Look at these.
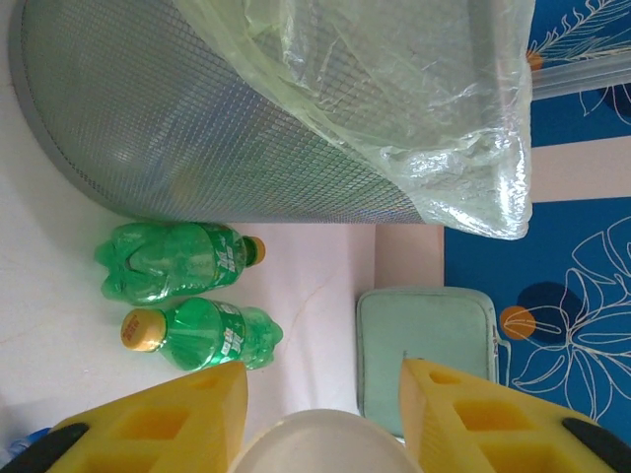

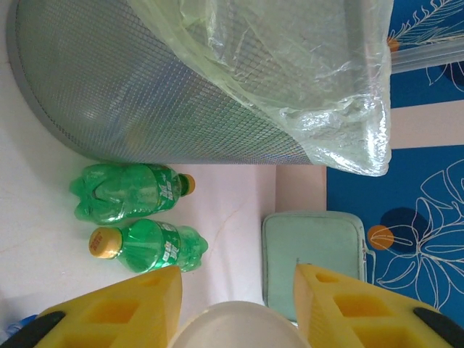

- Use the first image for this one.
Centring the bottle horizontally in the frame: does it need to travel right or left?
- Right
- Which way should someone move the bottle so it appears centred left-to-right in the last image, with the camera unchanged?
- Right
